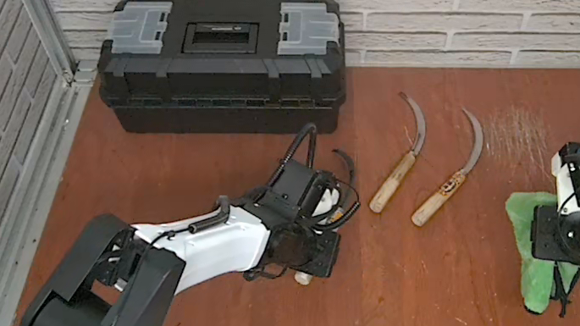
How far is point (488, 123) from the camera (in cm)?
114.6
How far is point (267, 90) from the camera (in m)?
1.011
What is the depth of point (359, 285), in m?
0.942
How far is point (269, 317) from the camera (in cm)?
91.4
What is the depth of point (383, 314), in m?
0.914
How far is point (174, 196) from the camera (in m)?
1.061
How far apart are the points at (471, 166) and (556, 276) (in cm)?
28.4
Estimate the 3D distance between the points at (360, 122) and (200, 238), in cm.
59.7
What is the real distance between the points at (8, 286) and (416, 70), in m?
0.822
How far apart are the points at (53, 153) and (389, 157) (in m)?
0.609
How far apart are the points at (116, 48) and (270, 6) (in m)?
0.270
